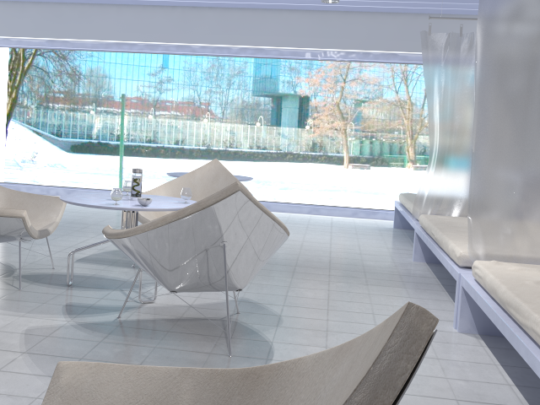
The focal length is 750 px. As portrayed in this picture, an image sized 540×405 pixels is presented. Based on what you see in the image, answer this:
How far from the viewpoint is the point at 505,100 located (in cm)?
392

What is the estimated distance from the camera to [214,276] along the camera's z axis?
3.48m

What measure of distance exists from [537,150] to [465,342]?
104 cm

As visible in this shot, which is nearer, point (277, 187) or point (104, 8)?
point (104, 8)

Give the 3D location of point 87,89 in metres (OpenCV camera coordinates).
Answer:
(-2.74, -1.69, 11.02)

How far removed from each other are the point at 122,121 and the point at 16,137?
1.71 meters

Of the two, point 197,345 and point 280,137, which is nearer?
point 197,345

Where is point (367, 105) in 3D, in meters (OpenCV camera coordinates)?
(1.37, -1.38, 10.68)

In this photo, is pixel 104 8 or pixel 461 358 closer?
pixel 461 358

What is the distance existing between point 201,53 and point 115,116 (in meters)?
2.40

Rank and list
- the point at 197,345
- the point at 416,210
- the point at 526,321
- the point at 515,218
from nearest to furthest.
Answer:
the point at 526,321, the point at 197,345, the point at 515,218, the point at 416,210

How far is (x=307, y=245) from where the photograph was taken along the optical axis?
22.0 feet

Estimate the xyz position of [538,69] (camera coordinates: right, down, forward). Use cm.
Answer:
(137, -68, 392)

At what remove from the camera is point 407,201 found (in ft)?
24.1

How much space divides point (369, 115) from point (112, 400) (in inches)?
373

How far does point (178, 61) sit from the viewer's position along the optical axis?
10863mm

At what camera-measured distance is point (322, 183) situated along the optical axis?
10.8m

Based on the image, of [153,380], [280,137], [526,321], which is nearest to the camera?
[153,380]

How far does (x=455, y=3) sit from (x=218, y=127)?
393 centimetres

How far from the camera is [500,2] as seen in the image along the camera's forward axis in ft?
12.7

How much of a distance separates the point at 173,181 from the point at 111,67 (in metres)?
5.94

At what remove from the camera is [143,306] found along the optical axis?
4041 mm

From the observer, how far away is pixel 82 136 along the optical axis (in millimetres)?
11085
